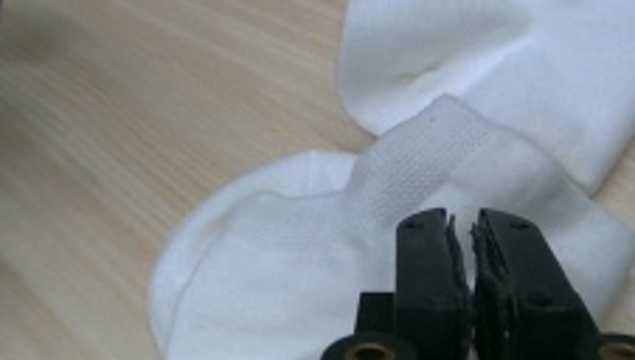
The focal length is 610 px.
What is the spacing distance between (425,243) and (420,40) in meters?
0.08

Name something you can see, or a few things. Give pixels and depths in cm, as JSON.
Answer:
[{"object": "white ribbed socks", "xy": [518, 40], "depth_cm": 15.6}]

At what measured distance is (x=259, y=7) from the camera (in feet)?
0.68

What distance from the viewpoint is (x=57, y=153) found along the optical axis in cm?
19.4

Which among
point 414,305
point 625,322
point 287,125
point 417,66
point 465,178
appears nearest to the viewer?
point 414,305

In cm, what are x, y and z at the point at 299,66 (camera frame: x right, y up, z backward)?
(-0.5, 3.4, -18.9)

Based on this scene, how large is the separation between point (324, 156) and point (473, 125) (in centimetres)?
6.5

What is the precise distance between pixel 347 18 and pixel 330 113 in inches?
1.29

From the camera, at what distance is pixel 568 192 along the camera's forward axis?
0.347 ft

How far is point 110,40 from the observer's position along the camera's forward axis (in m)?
0.22

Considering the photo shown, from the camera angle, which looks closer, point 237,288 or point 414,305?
point 414,305

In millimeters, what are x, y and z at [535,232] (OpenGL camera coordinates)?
(30, -7, -82)

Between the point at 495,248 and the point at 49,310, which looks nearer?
the point at 495,248

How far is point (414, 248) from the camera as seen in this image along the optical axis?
82 mm

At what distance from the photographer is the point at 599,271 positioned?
0.328 feet

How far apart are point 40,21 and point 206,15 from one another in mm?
63

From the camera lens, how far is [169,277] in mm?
153

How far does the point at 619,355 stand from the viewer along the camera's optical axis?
0.06 meters
